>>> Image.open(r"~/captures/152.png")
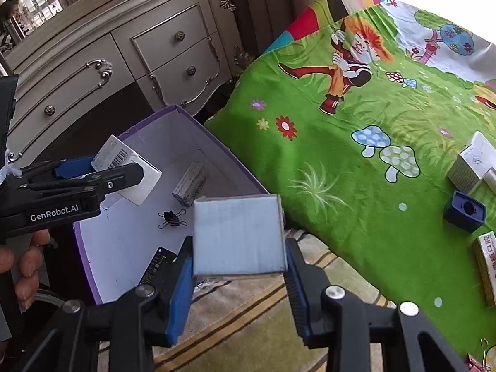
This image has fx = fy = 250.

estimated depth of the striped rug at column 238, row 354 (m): 0.13
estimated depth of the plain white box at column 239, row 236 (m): 0.10
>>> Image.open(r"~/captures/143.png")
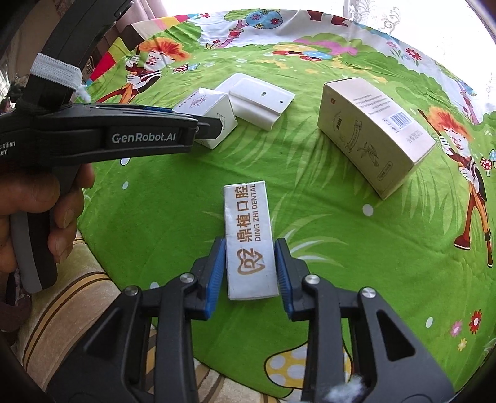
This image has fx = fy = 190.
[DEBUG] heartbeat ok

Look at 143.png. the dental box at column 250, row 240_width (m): 0.03
